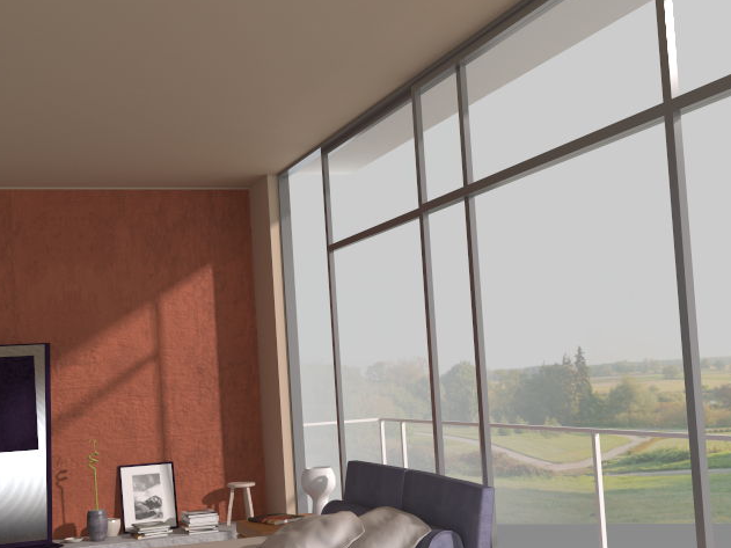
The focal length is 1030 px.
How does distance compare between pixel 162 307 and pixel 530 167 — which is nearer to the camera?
pixel 530 167

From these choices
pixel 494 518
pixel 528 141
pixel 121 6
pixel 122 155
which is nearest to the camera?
pixel 121 6

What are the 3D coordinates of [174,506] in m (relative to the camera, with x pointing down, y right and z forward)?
(1.94, -1.59, 8.41)

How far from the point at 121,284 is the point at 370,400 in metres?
17.6

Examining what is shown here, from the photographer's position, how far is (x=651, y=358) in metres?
23.8

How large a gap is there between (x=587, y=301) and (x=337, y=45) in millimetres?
19784

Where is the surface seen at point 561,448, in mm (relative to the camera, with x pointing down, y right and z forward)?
(4112, 4583, 24246)

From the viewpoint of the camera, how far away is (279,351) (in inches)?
330

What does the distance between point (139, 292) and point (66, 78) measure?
3.30 metres

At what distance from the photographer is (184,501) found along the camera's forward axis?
8.53 m

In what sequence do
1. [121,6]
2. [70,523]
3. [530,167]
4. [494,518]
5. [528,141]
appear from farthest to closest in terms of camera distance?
[528,141]
[70,523]
[494,518]
[530,167]
[121,6]

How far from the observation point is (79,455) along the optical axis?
8.25 meters

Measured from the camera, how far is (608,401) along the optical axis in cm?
2401

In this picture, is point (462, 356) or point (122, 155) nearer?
point (122, 155)

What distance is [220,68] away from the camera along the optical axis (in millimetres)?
5591

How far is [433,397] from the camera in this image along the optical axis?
5889mm

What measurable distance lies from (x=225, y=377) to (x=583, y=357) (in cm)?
1673

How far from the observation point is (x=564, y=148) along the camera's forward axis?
15.1 ft

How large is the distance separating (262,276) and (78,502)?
2419 millimetres

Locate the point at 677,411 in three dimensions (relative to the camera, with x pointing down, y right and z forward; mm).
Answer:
(3126, 7021, 23543)

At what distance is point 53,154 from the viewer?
7279 mm

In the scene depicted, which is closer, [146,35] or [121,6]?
[121,6]

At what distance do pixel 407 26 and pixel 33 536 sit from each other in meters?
4.88
